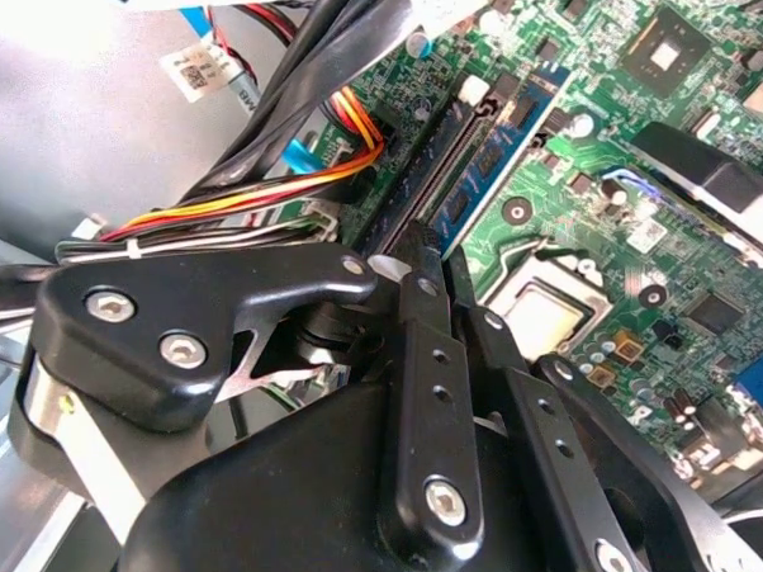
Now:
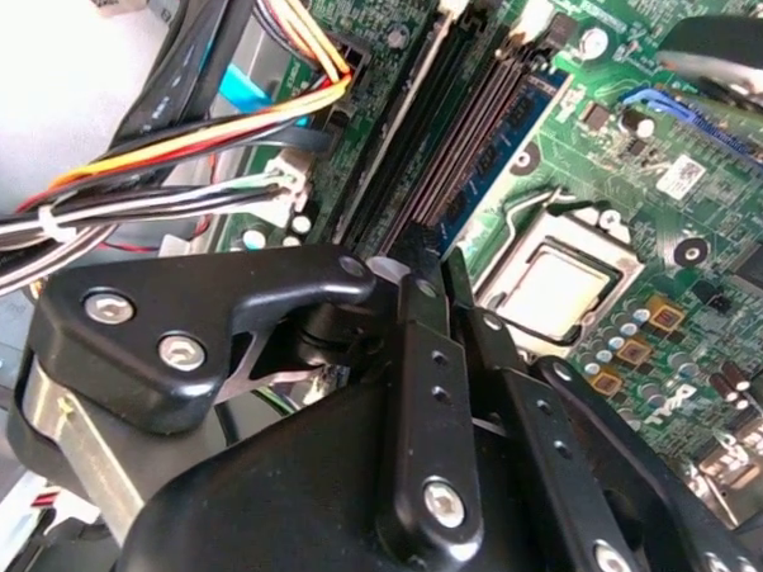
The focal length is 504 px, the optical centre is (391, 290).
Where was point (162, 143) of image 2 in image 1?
[233, 196]
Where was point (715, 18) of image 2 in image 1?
[673, 129]
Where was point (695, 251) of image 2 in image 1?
[656, 296]
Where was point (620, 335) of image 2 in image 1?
[589, 362]
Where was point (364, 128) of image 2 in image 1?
[387, 178]
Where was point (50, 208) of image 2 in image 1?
[136, 241]
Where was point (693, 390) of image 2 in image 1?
[649, 411]
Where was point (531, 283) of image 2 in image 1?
[518, 314]
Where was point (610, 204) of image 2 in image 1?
[587, 253]
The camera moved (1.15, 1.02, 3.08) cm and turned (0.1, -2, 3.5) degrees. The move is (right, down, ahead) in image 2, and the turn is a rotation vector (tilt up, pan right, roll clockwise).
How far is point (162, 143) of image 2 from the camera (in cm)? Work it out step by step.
In image 1: (233, 196)
Lens distortion: small
Corrected for the turn = (233, 196) rotated by (-0.1, 2, -3.5) degrees = (247, 207)
Shift in x = 247 - 162 = 85 px
Pixels from centre = 247 - 391 = -144 px
Depth = (focal length × move right - pixels from centre × move ahead) / shift = (504 × 1.15 - (-144) × 3.08) / 85 = (579.6 - (-443.52)) / 85 = 1023.12 / 85 = 12.0 cm
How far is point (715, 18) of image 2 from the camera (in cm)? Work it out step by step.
In image 1: (673, 129)
Lens distortion: small
Corrected for the turn = (673, 129) rotated by (-0.1, 2, -3.5) degrees = (686, 109)
Shift in y = 109 - 18 = 91 px
Pixels from centre = 109 - 290 = -181 px
Depth = (focal length × move down - pixels from centre × move ahead) / shift = (504 × 1.02 - (-181) × 3.08) / 91 = (514.08 - (-557.48)) / 91 = 1071.56 / 91 = 11.8 cm
